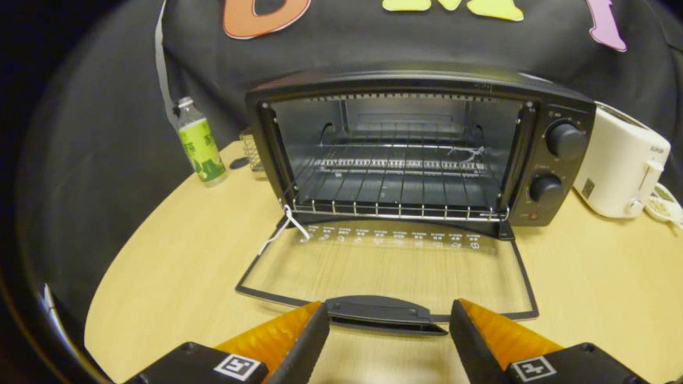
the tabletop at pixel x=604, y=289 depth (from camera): 14.1 cm
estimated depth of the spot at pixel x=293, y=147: 29.6 cm
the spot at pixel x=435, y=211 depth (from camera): 24.8 cm
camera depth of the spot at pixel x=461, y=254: 24.3 cm
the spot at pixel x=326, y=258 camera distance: 27.6 cm
